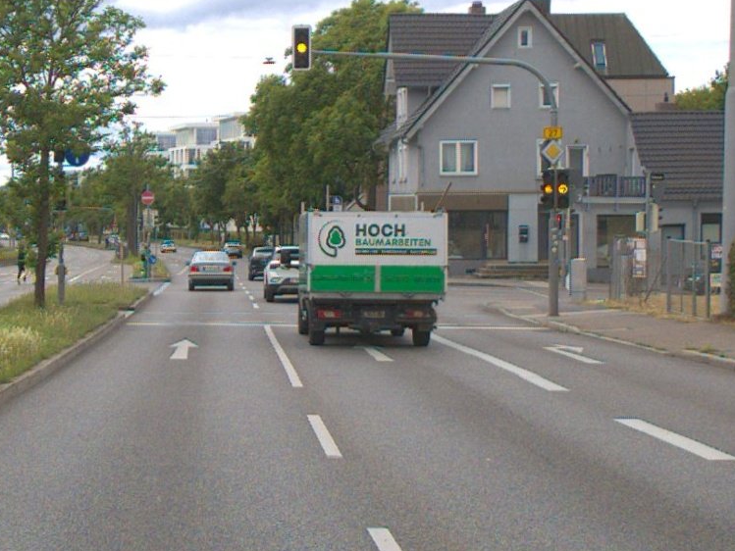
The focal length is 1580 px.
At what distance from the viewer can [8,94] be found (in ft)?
93.6

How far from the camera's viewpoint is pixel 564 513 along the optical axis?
385 inches

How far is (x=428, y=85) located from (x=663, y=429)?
61.6 metres

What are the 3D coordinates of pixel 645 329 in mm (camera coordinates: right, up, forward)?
(5110, -967, 30407)

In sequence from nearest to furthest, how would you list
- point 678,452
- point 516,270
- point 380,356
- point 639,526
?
1. point 639,526
2. point 678,452
3. point 380,356
4. point 516,270

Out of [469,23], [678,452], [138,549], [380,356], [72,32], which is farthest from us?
[469,23]

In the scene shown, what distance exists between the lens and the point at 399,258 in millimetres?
24751

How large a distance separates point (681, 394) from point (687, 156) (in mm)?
54486

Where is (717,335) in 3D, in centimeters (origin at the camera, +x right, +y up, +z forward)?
(586, -97, 2776)

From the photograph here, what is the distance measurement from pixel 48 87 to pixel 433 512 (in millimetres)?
21133

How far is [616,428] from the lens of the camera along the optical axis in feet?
47.6

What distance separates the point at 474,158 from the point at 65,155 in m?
39.4

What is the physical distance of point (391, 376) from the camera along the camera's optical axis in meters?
19.7

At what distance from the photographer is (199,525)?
9053 mm

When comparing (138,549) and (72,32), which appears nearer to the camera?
(138,549)

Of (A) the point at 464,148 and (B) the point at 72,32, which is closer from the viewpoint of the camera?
(B) the point at 72,32

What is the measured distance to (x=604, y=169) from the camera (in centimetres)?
7331

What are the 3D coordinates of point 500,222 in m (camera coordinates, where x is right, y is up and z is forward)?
(5.95, 2.30, 73.08)

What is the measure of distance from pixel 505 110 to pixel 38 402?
58661mm

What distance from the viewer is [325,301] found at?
25.0m

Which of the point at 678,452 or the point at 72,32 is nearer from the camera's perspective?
the point at 678,452

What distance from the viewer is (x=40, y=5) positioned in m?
30.2

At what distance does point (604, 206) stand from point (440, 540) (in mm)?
61276
